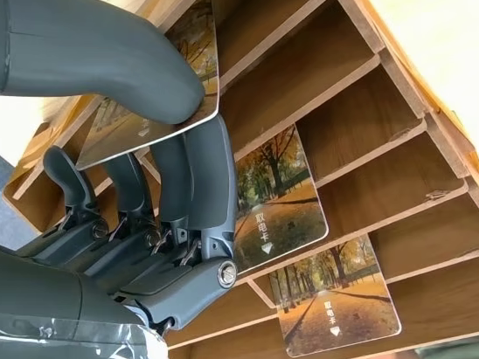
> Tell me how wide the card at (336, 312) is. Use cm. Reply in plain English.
The card at (336, 312) is roughly 5.2 cm across.
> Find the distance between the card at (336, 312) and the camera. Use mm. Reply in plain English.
Relative to the camera, the card at (336, 312) sits at a depth of 170 mm.
